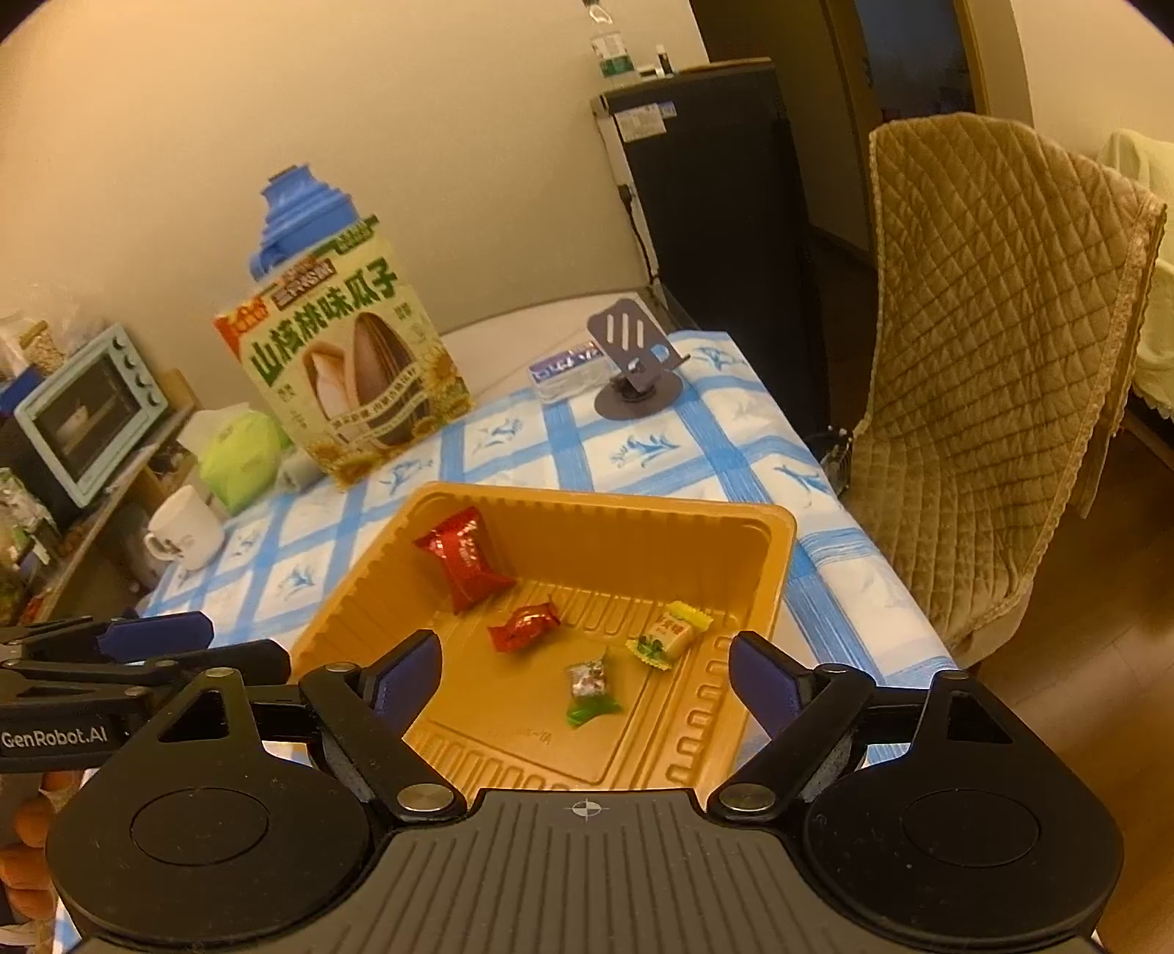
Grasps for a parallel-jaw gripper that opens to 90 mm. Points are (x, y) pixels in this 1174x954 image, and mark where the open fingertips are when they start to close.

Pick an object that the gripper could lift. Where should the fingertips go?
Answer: [[483, 621], [583, 648]]

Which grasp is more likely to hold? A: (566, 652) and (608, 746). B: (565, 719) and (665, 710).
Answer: A

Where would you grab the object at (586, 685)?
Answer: [[536, 702], [650, 681]]

